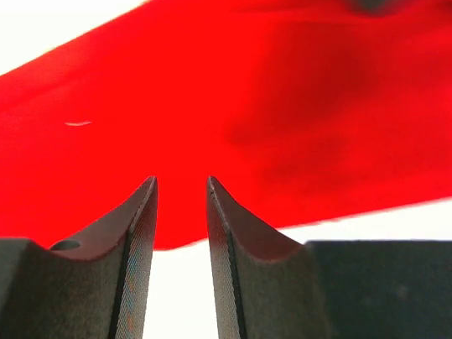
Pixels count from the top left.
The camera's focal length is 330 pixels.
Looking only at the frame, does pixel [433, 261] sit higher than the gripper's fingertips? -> No.
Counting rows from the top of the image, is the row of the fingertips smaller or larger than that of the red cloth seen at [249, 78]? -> Larger.
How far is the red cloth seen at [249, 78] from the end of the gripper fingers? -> 3.3 in.
